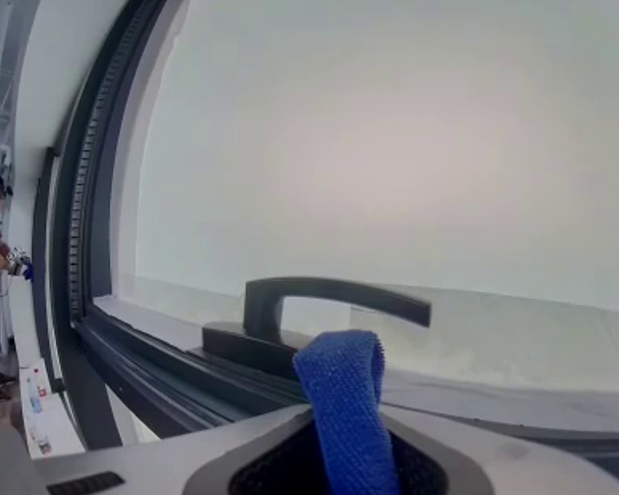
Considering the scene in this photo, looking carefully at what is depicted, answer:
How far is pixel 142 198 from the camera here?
341 mm

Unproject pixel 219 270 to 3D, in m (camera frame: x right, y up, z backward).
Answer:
(-0.089, -0.021, -0.233)

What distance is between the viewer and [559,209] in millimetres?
98

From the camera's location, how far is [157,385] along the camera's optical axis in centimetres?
15.4

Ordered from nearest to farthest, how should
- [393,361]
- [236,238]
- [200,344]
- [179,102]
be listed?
[393,361] → [200,344] → [236,238] → [179,102]

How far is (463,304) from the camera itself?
0.403 feet

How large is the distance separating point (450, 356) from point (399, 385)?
0.124 feet

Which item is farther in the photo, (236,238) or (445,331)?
(236,238)

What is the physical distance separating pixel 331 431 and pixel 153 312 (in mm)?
321

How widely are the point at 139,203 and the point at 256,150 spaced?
0.815ft

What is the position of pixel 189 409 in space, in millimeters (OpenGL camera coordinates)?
(-82, -101, -128)

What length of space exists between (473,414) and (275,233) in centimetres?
18.4

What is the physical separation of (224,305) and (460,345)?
20.6 cm

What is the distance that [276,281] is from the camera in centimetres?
15.5

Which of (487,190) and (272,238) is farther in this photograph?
(272,238)

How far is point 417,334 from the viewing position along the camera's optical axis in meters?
0.135

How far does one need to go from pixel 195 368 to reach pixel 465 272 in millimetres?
193

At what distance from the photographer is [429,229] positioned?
0.138 meters

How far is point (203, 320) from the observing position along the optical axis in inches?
9.61

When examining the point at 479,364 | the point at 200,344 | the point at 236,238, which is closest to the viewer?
the point at 479,364

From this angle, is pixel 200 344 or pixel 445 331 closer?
pixel 445 331

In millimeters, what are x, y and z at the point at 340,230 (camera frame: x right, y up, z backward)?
(22, 12, -169)

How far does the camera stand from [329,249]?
0.172 meters
